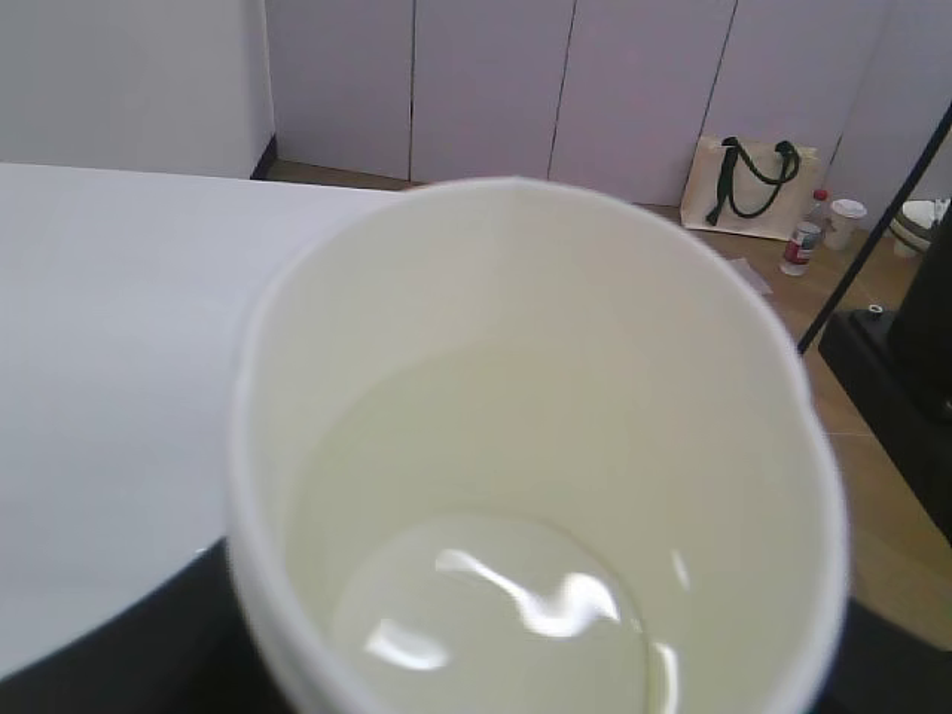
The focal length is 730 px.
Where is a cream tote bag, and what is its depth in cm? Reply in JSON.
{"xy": [751, 188], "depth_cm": 214.8}
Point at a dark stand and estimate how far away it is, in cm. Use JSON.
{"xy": [899, 357], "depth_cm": 30.8}
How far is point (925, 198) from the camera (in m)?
2.076
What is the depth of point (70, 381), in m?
0.312
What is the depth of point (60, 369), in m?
0.317
